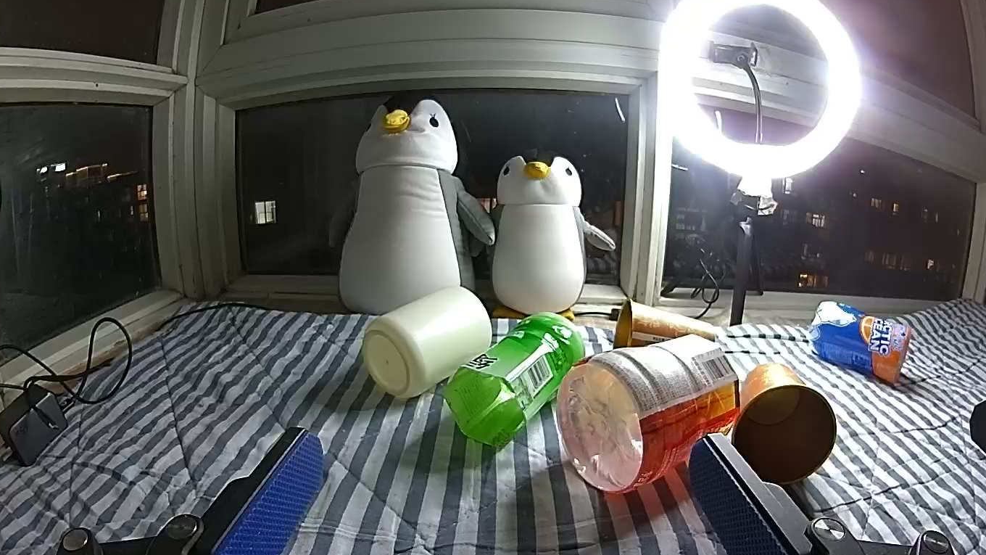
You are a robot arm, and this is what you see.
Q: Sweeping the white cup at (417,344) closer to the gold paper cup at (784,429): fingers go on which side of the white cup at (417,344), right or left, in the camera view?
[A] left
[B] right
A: A
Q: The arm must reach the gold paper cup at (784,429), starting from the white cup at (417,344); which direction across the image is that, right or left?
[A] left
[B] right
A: B
